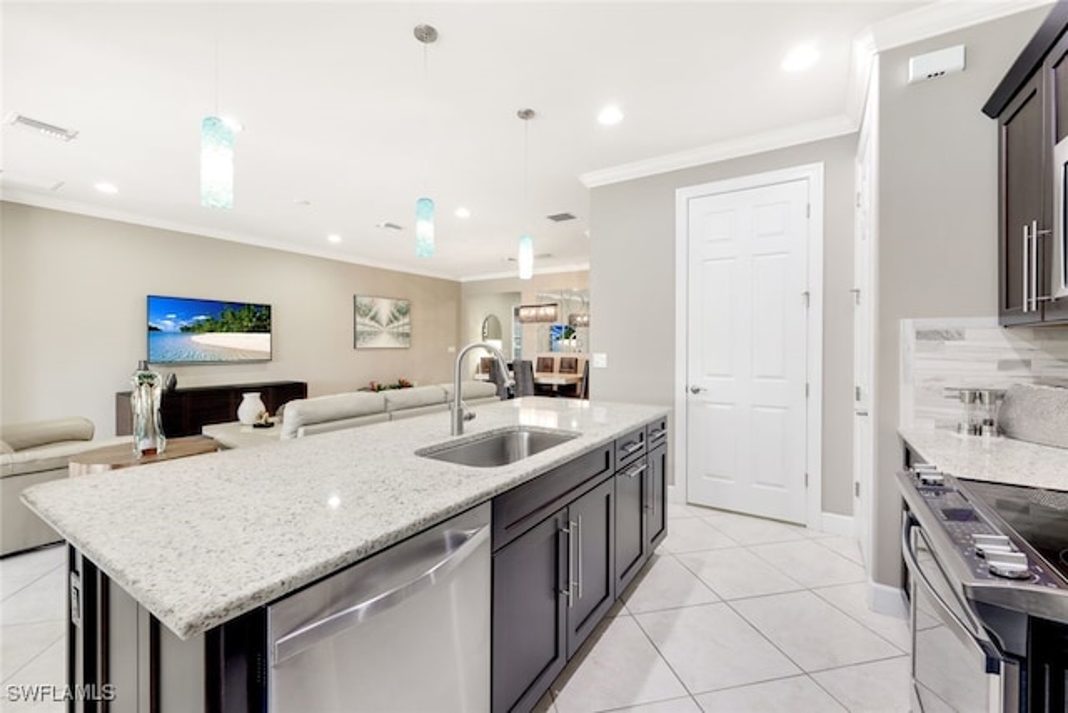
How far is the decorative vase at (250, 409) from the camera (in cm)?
410.5
